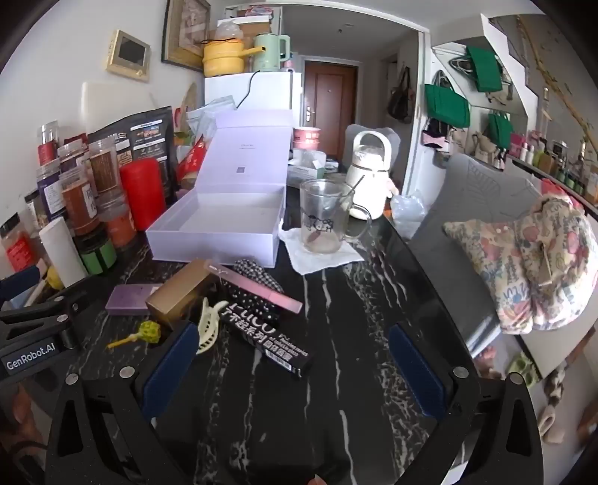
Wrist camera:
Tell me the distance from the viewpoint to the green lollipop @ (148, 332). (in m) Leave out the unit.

0.213

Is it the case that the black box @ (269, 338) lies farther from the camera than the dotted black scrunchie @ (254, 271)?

no

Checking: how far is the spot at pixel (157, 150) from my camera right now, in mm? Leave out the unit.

463

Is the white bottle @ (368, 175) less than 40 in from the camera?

yes

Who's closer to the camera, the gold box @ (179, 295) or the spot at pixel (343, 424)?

spot at pixel (343, 424)

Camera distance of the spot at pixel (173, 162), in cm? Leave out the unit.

50.8

